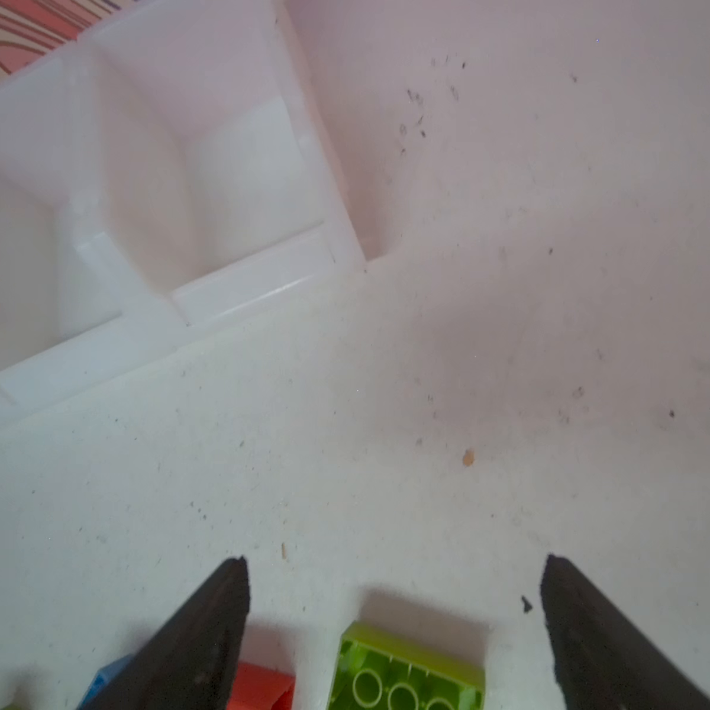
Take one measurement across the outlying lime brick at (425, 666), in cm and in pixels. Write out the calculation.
Physical size ≈ 6.4 cm
Endpoints: (336, 666), (476, 666)
Size in the image = 476 - 336 = 140 px
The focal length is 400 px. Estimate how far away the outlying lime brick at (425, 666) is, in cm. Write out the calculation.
Distance from the camera = focal length * physical size / size in the image = 400 * 6.4 / 140 = 18.3 cm
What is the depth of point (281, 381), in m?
0.241
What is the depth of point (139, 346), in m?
0.230
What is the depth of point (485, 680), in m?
0.181
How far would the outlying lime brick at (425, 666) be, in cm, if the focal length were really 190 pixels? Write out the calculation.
Distance from the camera = focal length * physical size / size in the image = 190 * 6.4 / 140 = 8.7 cm
